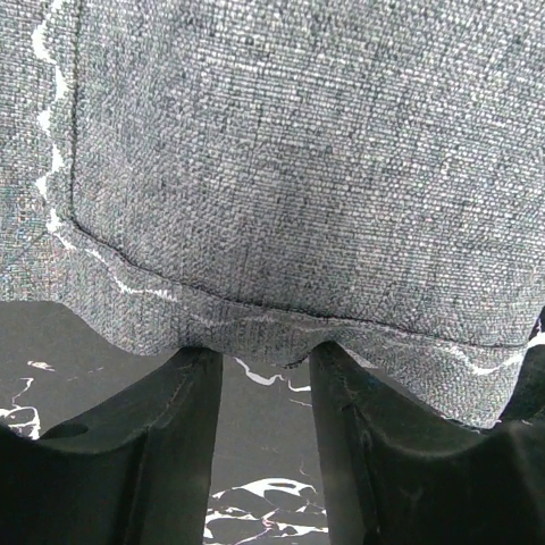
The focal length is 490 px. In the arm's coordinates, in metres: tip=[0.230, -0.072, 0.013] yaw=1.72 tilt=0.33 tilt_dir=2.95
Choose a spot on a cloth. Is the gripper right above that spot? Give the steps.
Cloth: pixel (275, 176)
Spot straight below the gripper: (263, 333)
Error right in the picture ≈ -0.001 m
Error up in the picture ≈ 0.062 m
Picture right, in the arm's axes = (cos(yaw), sin(yaw)) = (cos(1.72), sin(1.72)) = (-0.149, 0.989)
Picture up, in the arm's axes = (-sin(yaw), cos(yaw)) = (-0.989, -0.149)
Move = error right × picture right + error up × picture up = -0.001 × (-0.149, 0.989) + 0.062 × (-0.989, -0.149) = (-0.061, -0.010) m
Target = tip + move = (0.230, -0.072) + (-0.061, -0.010) = (0.169, -0.082) m
Length of the move = √((-0.061)² + (-0.010)²) = 0.062 m
Lined up (within 0.02 m)? 0.062 ≥ 0.02, so no
